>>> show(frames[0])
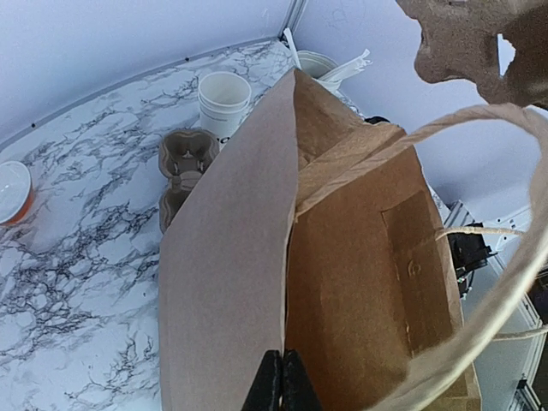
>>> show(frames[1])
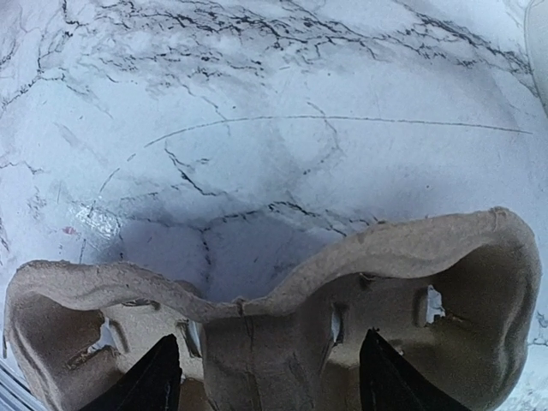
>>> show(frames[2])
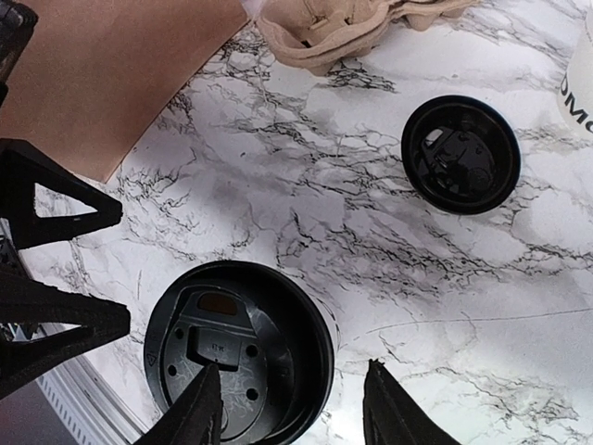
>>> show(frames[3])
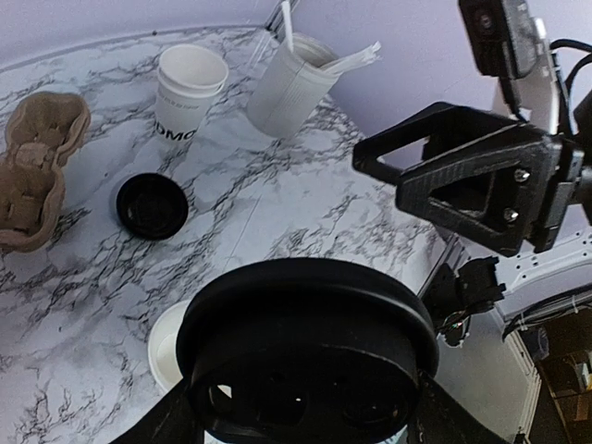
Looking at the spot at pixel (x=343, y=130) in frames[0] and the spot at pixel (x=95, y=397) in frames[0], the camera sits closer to the spot at pixel (x=343, y=130) in frames[0].
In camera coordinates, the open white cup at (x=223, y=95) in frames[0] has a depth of 0.445 m.
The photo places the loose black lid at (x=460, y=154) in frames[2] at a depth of 0.210 m.
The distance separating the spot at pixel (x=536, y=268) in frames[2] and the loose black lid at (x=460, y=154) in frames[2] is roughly 0.102 m.
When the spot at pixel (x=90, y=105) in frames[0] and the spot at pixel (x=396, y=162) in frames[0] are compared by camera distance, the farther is the spot at pixel (x=90, y=105) in frames[0].
